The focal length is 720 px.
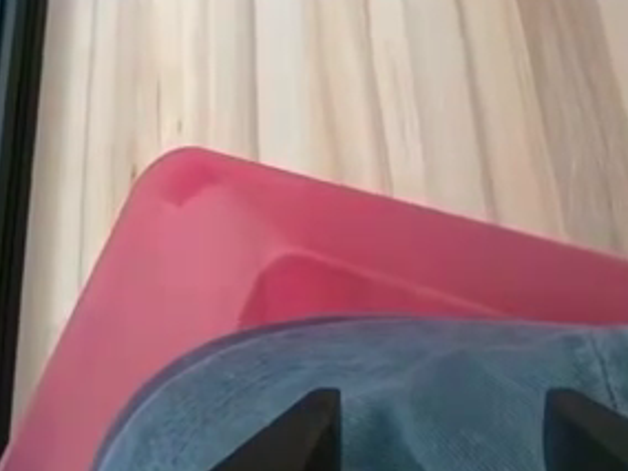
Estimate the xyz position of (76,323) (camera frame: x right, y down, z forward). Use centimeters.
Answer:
(-7.3, 2.8, 22.8)

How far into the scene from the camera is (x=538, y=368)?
0.133 meters

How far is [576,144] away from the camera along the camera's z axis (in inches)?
9.82

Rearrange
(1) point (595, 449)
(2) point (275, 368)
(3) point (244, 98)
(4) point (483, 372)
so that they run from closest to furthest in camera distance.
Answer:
(1) point (595, 449), (4) point (483, 372), (2) point (275, 368), (3) point (244, 98)

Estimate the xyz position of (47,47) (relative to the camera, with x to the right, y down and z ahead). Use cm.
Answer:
(-14.3, -10.1, 41.3)

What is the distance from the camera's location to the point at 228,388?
16.3 centimetres

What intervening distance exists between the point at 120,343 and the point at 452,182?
0.130 meters

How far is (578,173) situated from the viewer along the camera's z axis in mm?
245

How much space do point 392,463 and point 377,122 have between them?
18.2 cm

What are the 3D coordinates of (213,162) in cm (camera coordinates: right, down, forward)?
(-3.1, -2.3, 23.4)

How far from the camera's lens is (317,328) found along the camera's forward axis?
6.60 inches

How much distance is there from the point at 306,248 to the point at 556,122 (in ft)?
0.338

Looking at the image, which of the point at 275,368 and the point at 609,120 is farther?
the point at 609,120

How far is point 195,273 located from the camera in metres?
0.254

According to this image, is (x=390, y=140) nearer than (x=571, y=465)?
No

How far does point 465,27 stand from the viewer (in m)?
0.290

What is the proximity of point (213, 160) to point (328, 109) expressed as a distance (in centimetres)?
8.7

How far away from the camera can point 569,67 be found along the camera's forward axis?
26.2 cm

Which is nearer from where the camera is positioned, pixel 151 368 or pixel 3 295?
pixel 151 368

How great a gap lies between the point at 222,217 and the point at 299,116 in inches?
3.16

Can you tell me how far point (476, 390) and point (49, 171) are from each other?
294 mm

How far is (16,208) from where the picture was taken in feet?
1.202

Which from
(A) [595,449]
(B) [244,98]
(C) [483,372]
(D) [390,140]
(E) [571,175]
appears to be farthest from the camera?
(B) [244,98]
